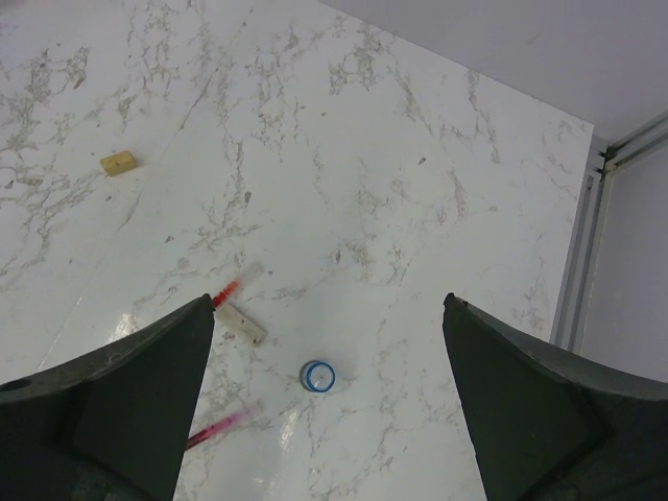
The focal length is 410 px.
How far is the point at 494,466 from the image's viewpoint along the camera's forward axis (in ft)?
0.341

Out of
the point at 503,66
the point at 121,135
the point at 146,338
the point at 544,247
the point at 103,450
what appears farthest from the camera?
the point at 503,66

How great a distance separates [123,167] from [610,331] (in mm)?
621

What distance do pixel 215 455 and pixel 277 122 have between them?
15.28 inches

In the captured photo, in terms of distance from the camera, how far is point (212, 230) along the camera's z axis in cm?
46.8

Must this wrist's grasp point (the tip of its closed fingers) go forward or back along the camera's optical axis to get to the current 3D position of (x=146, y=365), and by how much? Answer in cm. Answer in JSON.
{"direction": "back", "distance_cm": 5.3}

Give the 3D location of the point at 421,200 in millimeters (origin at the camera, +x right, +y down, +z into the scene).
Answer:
(113, -64, 519)

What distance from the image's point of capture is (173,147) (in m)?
0.488

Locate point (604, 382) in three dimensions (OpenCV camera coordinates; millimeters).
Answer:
(49, 24, 73)

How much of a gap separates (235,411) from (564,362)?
1.289ft

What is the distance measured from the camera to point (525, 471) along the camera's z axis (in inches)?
3.41

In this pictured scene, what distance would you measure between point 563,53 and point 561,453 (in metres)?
0.587

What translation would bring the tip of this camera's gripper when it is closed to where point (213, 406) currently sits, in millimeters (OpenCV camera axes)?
(-120, 139, 269)

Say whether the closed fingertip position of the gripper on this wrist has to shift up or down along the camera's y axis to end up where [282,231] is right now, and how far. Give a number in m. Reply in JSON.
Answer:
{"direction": "up", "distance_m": 0.044}

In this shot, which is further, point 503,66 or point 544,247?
point 503,66

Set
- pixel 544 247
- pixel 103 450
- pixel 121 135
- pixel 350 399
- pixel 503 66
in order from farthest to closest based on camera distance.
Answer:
pixel 503 66
pixel 544 247
pixel 121 135
pixel 350 399
pixel 103 450

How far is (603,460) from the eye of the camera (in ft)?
0.204

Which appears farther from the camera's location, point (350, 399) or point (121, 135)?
point (121, 135)

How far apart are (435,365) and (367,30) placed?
0.466 m

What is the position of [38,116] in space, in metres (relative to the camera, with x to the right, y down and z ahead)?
(-0.345, -0.158, 0.473)

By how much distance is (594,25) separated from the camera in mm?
471

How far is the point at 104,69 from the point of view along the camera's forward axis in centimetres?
50.2

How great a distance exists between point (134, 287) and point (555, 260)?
20.14 inches

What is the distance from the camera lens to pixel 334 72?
0.552m

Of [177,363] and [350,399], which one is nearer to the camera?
[177,363]

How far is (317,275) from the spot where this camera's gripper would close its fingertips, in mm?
324

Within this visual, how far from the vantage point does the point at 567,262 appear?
531 millimetres
